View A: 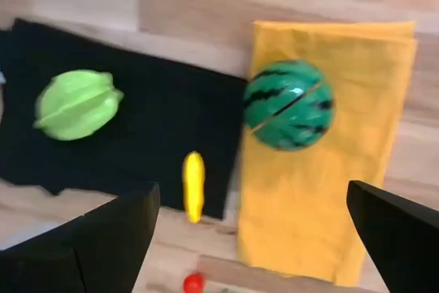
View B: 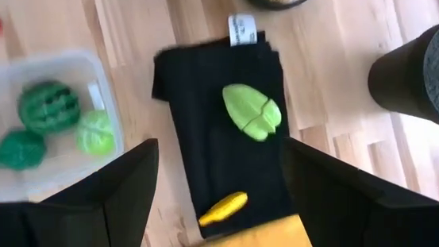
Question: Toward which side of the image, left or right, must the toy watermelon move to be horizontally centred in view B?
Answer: right

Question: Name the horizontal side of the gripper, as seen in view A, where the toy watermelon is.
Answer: right

